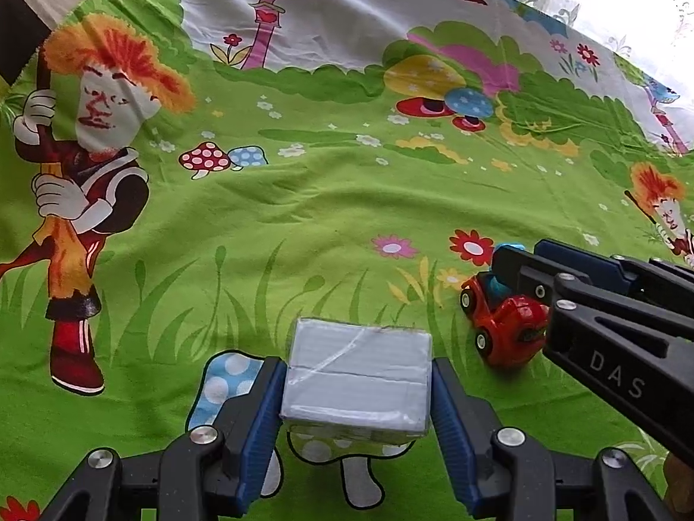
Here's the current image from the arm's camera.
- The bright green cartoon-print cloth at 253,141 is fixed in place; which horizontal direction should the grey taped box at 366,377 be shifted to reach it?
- Left.
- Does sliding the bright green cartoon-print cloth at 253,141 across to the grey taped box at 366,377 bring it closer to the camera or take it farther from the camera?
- Closer.
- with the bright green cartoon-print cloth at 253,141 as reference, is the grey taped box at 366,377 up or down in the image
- Down.
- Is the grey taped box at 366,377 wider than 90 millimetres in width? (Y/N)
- N.
